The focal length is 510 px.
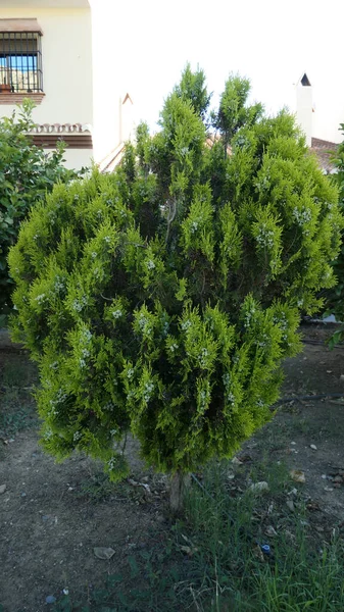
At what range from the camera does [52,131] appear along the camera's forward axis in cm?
1138

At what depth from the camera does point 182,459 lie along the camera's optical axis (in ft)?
7.89

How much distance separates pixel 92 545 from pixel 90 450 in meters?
0.70

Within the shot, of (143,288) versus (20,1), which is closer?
(143,288)

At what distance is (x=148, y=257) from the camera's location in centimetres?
219

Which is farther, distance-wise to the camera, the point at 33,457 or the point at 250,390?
the point at 33,457

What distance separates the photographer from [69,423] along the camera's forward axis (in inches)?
93.0

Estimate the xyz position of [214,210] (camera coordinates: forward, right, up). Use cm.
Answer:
(233, 19, 43)

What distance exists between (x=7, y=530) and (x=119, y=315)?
151 cm

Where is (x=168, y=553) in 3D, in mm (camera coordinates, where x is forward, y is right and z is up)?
(2551, -15, -1229)

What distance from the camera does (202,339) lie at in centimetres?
210

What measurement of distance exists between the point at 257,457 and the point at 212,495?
0.83m

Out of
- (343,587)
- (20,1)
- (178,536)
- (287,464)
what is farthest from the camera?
(20,1)

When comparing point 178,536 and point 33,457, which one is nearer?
point 178,536

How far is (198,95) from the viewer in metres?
2.50

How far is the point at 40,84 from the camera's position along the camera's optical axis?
1175 centimetres

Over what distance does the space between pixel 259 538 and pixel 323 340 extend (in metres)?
4.99

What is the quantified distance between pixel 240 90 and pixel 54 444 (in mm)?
1895

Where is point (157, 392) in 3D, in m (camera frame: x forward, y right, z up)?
(2.20, -0.06, -0.37)

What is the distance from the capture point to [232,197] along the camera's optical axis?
2332 mm

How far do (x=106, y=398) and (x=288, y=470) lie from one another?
1728mm

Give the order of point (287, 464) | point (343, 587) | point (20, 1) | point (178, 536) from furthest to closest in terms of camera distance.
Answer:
point (20, 1) → point (287, 464) → point (178, 536) → point (343, 587)

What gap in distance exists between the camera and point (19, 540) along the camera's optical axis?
274 centimetres
